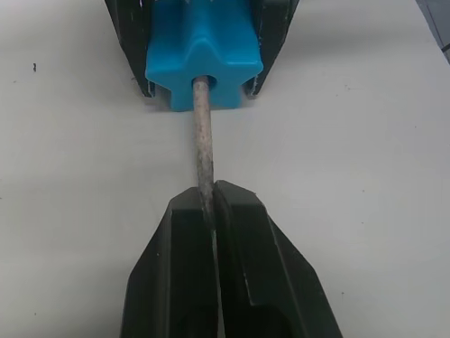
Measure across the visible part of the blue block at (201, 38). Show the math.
Real span: about 3.0 cm
Opposite edges: (150, 42), (256, 34)
Apparent span = sqrt((256 - 150)^2 + (42 - 34)^2) = 106 px
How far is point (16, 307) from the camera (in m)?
0.09
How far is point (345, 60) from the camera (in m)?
0.12
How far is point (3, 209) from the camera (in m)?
0.10
